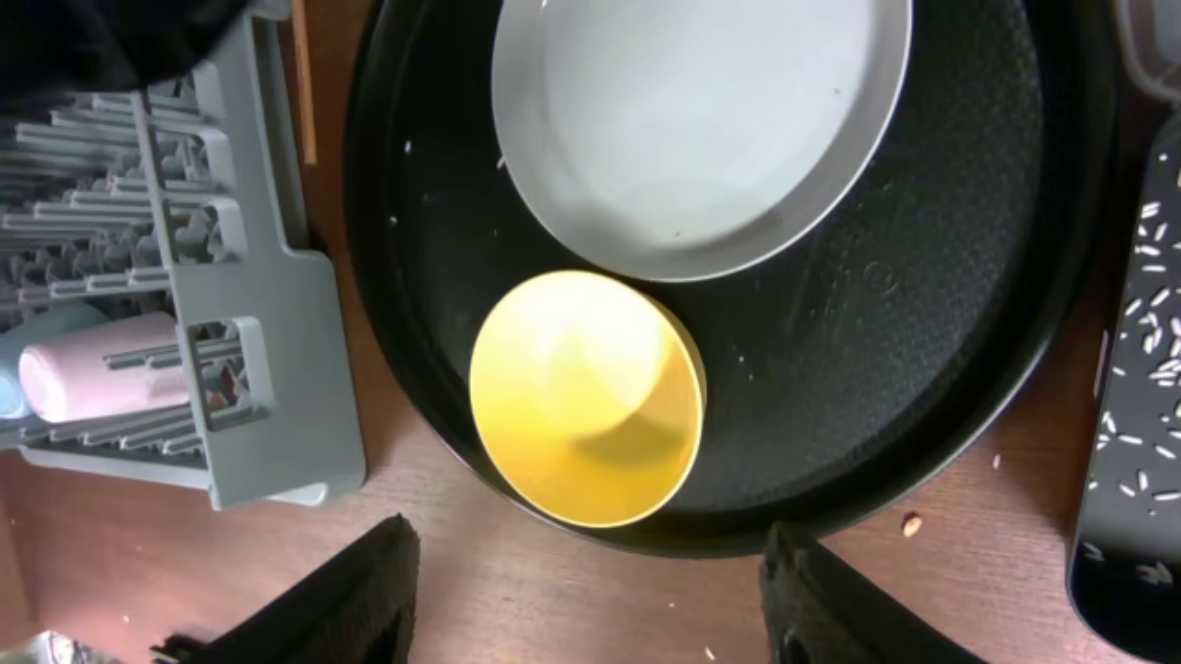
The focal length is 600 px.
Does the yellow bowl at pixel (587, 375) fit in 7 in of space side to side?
Yes
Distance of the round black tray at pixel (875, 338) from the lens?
10.0 in
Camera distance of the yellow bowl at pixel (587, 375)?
12.5 in
